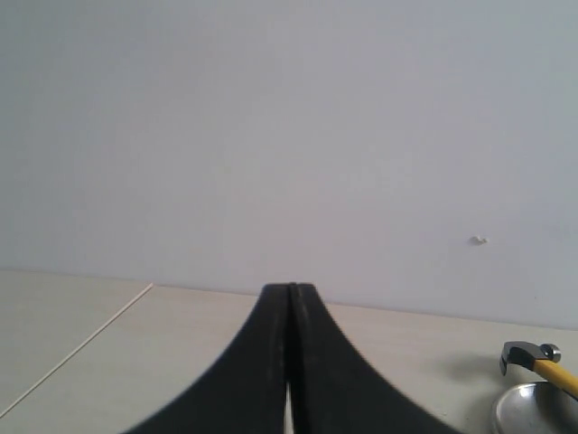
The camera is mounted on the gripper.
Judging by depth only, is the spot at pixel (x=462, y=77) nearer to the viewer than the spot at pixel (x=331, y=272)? yes
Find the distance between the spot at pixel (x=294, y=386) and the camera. 0.092m
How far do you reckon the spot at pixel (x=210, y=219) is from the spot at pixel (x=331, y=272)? 0.202m
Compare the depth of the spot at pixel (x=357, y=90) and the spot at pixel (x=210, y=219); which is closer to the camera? the spot at pixel (x=357, y=90)
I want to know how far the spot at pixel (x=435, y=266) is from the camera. 0.636m
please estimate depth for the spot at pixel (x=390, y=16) 0.546m
